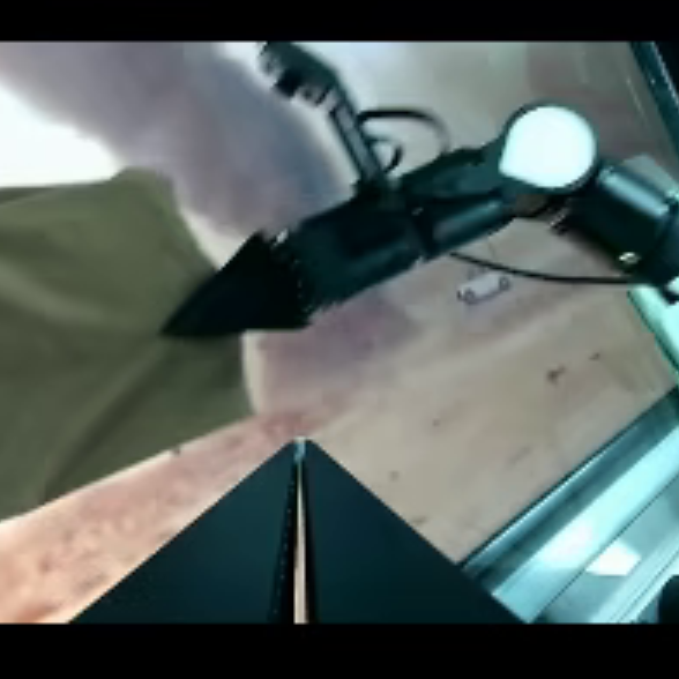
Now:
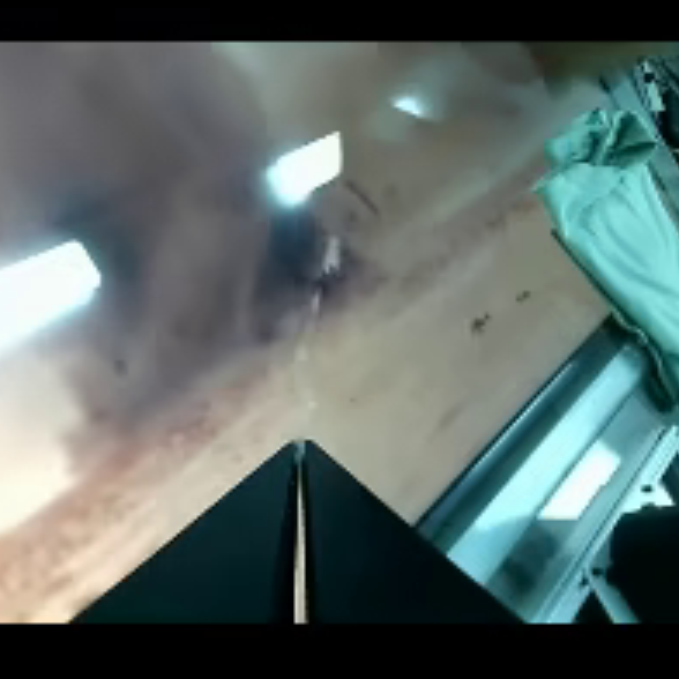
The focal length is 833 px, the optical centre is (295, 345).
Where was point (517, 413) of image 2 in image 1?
[579, 466]
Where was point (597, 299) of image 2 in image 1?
[664, 371]
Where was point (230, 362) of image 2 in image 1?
[328, 372]
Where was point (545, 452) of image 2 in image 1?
[603, 505]
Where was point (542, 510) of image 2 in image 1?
[591, 564]
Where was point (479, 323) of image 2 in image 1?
[554, 375]
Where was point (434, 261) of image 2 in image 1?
[517, 311]
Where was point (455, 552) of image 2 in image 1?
[511, 584]
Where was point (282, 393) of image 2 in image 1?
[370, 408]
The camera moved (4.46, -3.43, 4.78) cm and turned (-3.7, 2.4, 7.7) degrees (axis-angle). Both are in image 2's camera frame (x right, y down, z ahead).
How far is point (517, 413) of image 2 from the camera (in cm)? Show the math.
Same point in image 1: (579, 466)
Lens distortion: small
Corrected for the turn = (579, 466) rotated by (3.7, -2.4, -7.7) degrees = (549, 374)
Shift in y = 374 − 413 = -39 px
Pixels from centre = 374 − 345 = 29 px
Depth = (focal length × move down − pixels from centre × move ahead) / shift = (833 × (-3.43) − 29 × 4.78) / (-39) = (-2857.19 − 138.62) / (-39) = -2995.81 / (-39) = 76.8 cm
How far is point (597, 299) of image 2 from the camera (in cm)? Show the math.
Same point in image 1: (664, 371)
Lens distortion: small
Corrected for the turn = (664, 371) rotated by (3.7, -2.4, -7.7) degrees = (620, 271)
Shift in y = 271 − 299 = -28 px
Pixels from centre = 271 − 345 = -74 px
Depth = (focal length × move down − pixels from centre × move ahead) / shift = (833 × (-3.43) − (-74) × 4.78) / (-28) = (-2857.19 − (-353.72)) / (-28) = -2503.47 / (-28) = 89.4 cm
